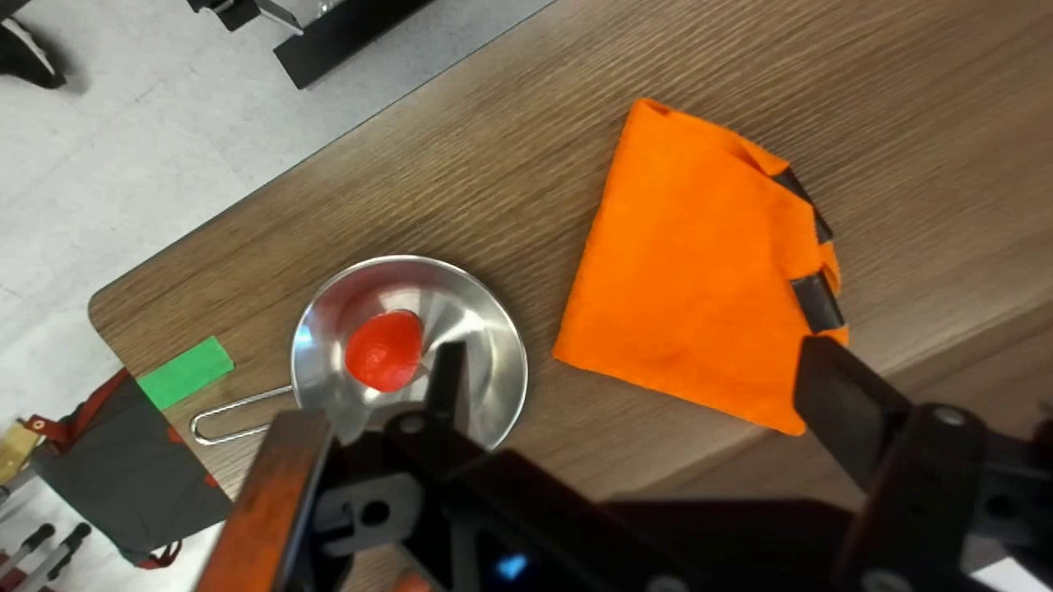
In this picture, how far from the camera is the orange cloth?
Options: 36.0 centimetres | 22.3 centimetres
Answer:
36.0 centimetres
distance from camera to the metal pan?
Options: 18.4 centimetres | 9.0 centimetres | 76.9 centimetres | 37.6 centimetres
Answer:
37.6 centimetres
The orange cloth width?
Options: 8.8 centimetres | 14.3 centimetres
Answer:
14.3 centimetres
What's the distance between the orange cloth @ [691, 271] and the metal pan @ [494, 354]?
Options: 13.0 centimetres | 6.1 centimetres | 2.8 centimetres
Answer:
13.0 centimetres
